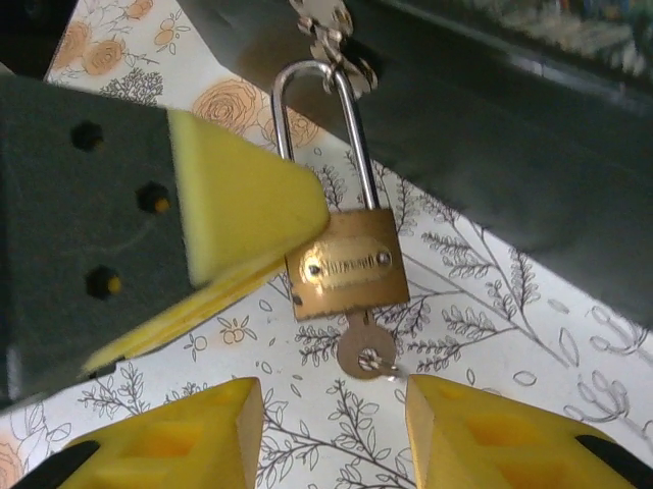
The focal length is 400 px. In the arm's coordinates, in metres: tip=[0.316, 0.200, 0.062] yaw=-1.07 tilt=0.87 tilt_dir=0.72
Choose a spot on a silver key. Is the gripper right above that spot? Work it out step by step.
Silver key: pixel (366, 351)
Spot straight below the gripper: (369, 400)
Gap right in the picture ≈ 0.007 m
Gap up in the picture ≈ 0.011 m
Picture right, in the arm's axes = (cos(yaw), sin(yaw)) = (cos(-1.07), sin(-1.07)) = (0.480, -0.877)
Picture up, in the arm's axes = (-sin(yaw), cos(yaw)) = (0.877, 0.480)
Move = gap right × picture right + gap up × picture up = 0.007 × (0.480, -0.877) + 0.011 × (0.877, 0.480) = (0.013, -0.001) m
Goal = tip + move = (0.316, 0.200) + (0.013, -0.001) = (0.329, 0.199) m
Length of the move = √(0.013² + (-0.001)²) = 0.013 m
Lined up (within 0.02 m)? 0.013 < 0.02, so yes
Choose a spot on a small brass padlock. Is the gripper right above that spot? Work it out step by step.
Small brass padlock: pixel (347, 265)
Spot straight below the gripper: (369, 400)
Gap right in the picture ≈ 0.006 m (measured in the arm's xy plane; from this camera angle, the point appears left of the landing spot)
Gap up in the picture ≈ 0.030 m
Picture right, in the arm's axes = (cos(yaw), sin(yaw)) = (cos(-1.07), sin(-1.07)) = (0.480, -0.877)
Picture up, in the arm's axes = (-sin(yaw), cos(yaw)) = (0.877, 0.480)
Move = gap right × picture right + gap up × picture up = 0.006 × (0.480, -0.877) + 0.030 × (0.877, 0.480) = (0.029, 0.009) m
Goal = tip + move = (0.316, 0.200) + (0.029, 0.009) = (0.345, 0.209) m
Length of the move = √(0.029² + 0.009²) = 0.030 m
Lined up (within 0.02 m)? 0.030 ≥ 0.02, so no
